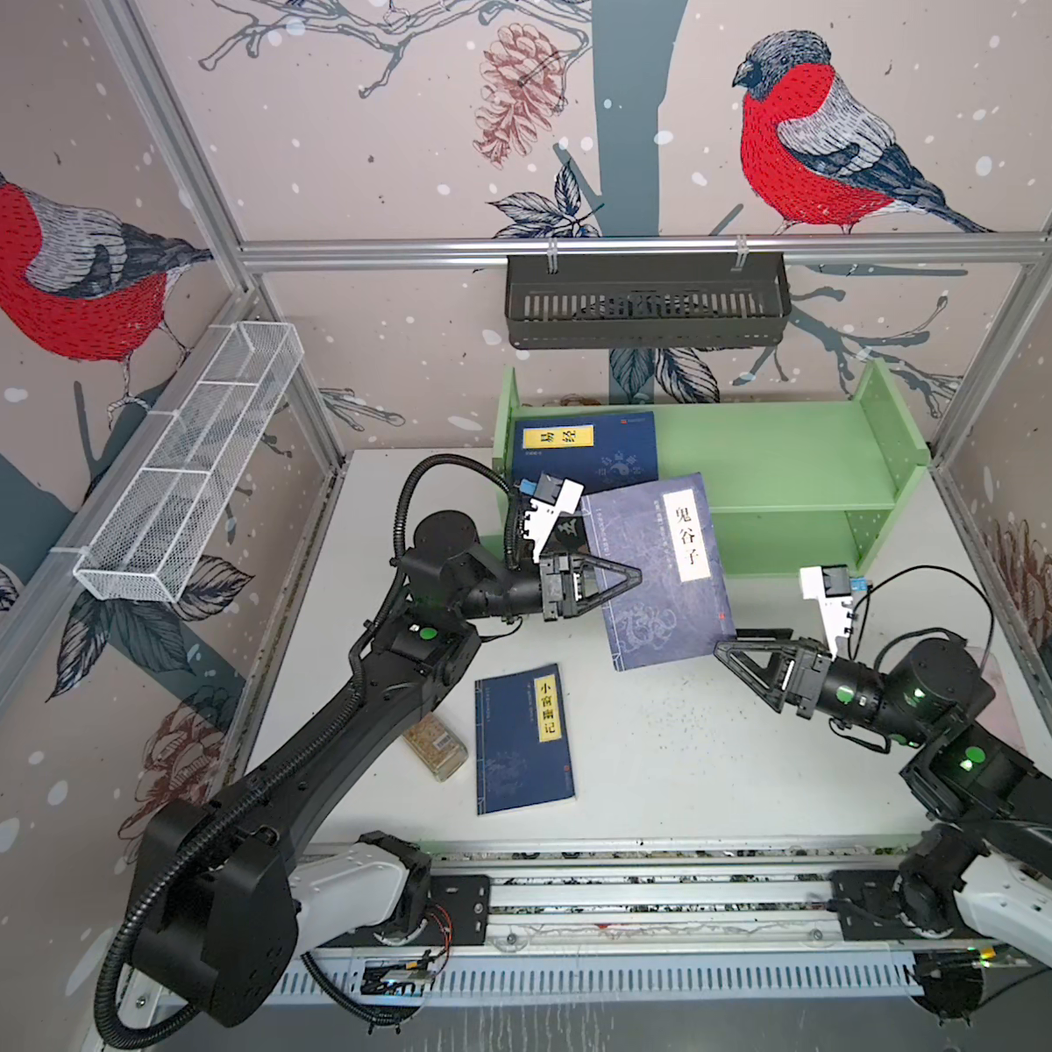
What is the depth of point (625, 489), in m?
0.654
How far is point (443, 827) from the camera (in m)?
0.823
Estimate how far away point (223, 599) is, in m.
0.937
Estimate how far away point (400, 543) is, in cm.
55.9
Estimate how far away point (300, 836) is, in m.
0.439
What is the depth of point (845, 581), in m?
0.616
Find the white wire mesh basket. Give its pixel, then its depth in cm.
(174, 504), 74.9 cm
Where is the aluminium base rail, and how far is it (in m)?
(574, 921), 0.739 m
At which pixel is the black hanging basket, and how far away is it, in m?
(738, 298), 0.949 m
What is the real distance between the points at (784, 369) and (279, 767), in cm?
98.4
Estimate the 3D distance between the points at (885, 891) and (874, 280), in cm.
85.8
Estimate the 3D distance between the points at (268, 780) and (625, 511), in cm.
37.9
